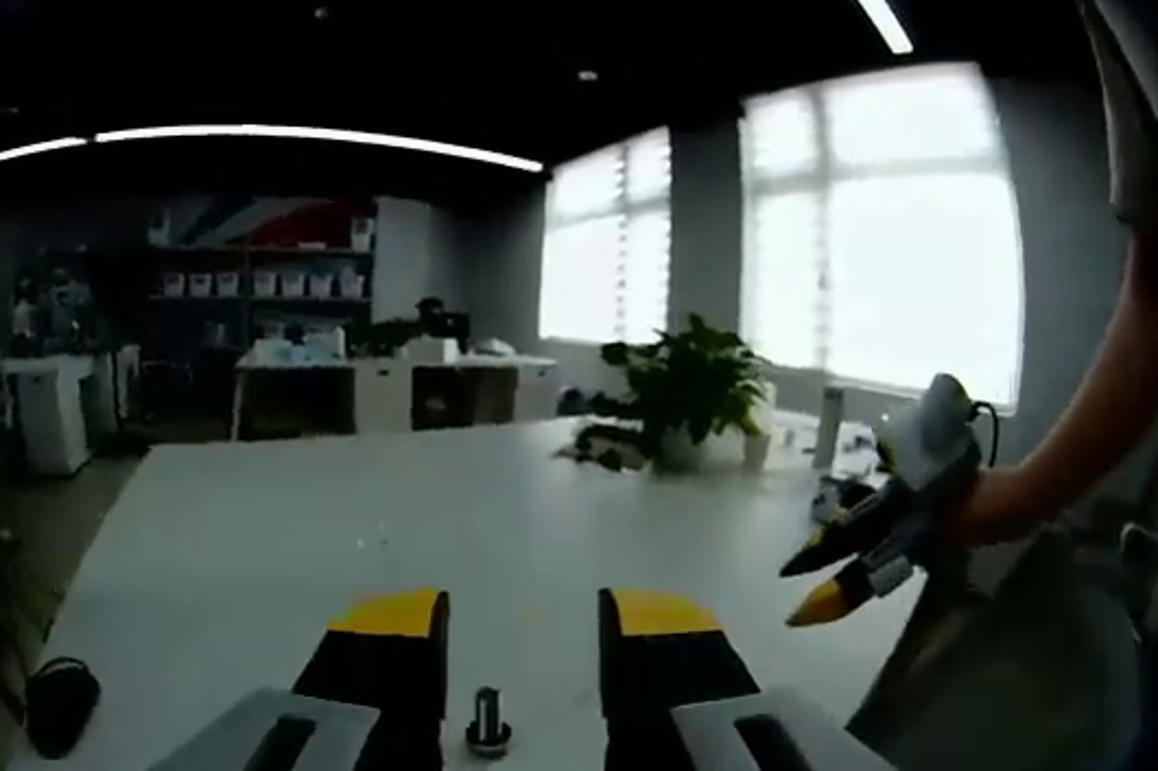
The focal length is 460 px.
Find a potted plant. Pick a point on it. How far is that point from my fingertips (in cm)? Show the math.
Where the fingertips would meet: pixel (508, 565), depth ≈ 12.4 cm
Potted plant: pixel (698, 378), depth ≈ 100.6 cm
Forward = object depth - fingertip depth = 100.6 - 12.4 = 88.2 cm
Right of the fingertips ≈ 41.6 cm
Down from the fingertips ≈ -6.9 cm
Total distance = √(forward² + right² + down²) = √(88.2² + 41.6² + (-6.9)²) = 97.8 cm
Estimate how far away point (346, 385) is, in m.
3.288
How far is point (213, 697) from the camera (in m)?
0.271
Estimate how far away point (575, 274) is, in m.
4.290
